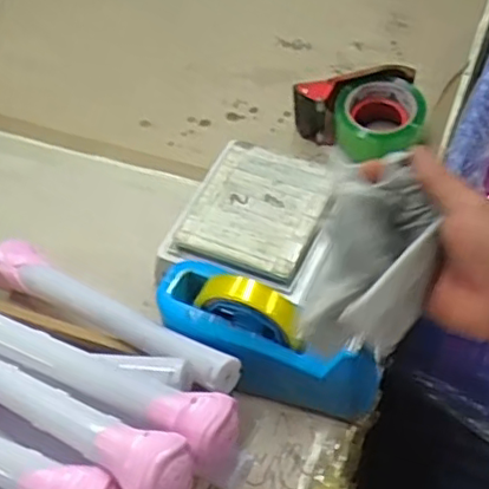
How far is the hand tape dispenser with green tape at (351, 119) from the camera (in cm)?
81.7
